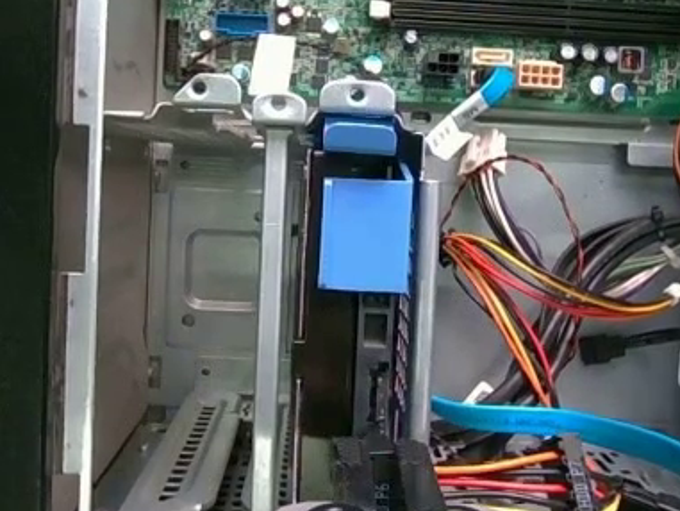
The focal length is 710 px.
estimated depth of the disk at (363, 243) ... 6 inches.
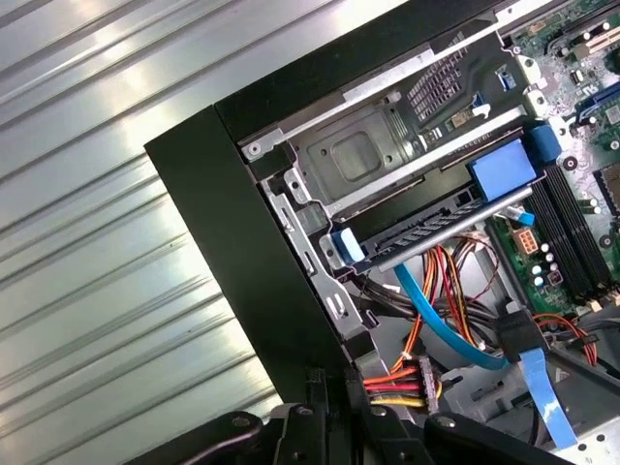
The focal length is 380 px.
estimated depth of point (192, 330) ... 14 inches.
